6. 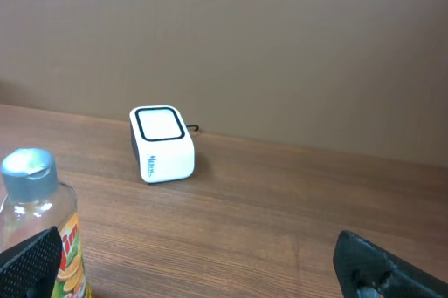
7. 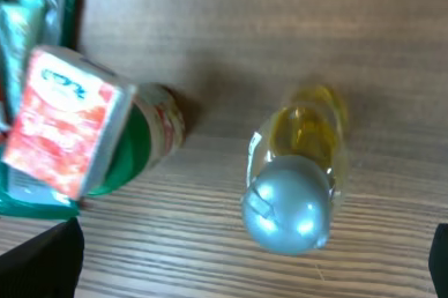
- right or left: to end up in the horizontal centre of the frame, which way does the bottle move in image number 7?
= left
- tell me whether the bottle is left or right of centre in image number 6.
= left
